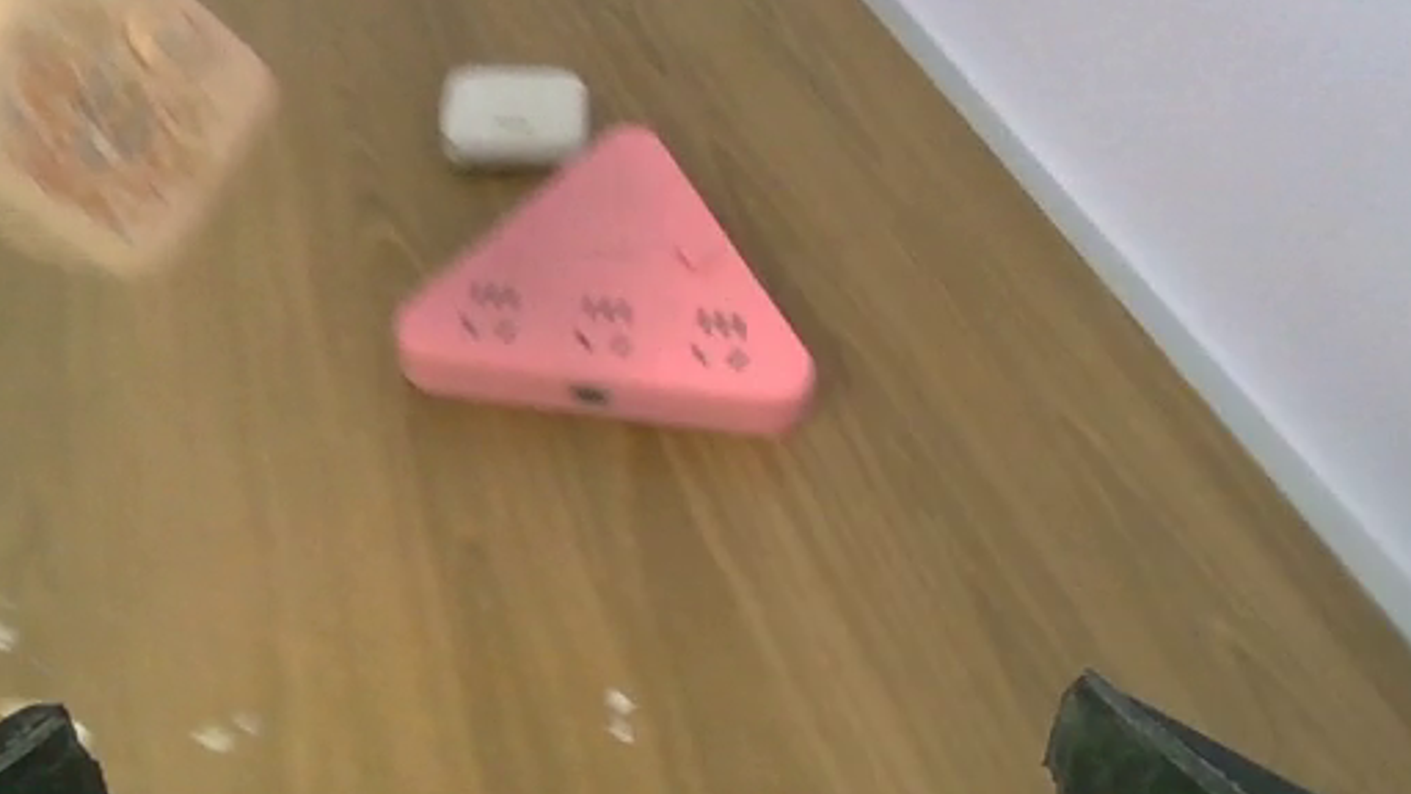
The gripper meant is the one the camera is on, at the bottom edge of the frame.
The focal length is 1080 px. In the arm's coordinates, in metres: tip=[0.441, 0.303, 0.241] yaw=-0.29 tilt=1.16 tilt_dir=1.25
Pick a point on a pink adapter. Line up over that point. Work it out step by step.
Pink adapter: at (604, 304)
Spot straight below the gripper: below the image
Offset right in the image: about 0.023 m
Offset up in the image: about 0.243 m
Image right, in the arm's axes = (cos(yaw), sin(yaw)) = (cos(-0.29), sin(-0.29)) = (0.958, -0.286)
Image up, in the arm's axes = (-sin(yaw), cos(yaw)) = (0.286, 0.958)
Move = offset right * image right + offset up * image up = 0.023 * (0.958, -0.286) + 0.243 * (0.286, 0.958) = (0.092, 0.226) m
Target = tip + move = (0.441, 0.303) + (0.092, 0.226) = (0.533, 0.529) m
Distance to move = sqrt(0.092^2 + 0.226^2) = 0.244 m
Lined up before the move (within 0.02 m)? 0.244 >= 0.02, so no
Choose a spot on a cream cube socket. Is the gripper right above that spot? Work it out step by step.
Cream cube socket: at (505, 114)
Spot straight below the gripper: below the image
Offset right in the image: about -0.018 m
Offset up in the image: about 0.380 m
Image right, in the arm's axes = (cos(yaw), sin(yaw)) = (cos(-0.29), sin(-0.29)) = (0.958, -0.286)
Image up, in the arm's axes = (-sin(yaw), cos(yaw)) = (0.286, 0.958)
Move = offset right * image right + offset up * image up = -0.018 * (0.958, -0.286) + 0.380 * (0.286, 0.958) = (0.091, 0.369) m
Target = tip + move = (0.441, 0.303) + (0.091, 0.369) = (0.532, 0.672) m
Distance to move = sqrt(0.091^2 + 0.369^2) = 0.380 m
Lined up (within 0.02 m)? 0.380 >= 0.02, so no
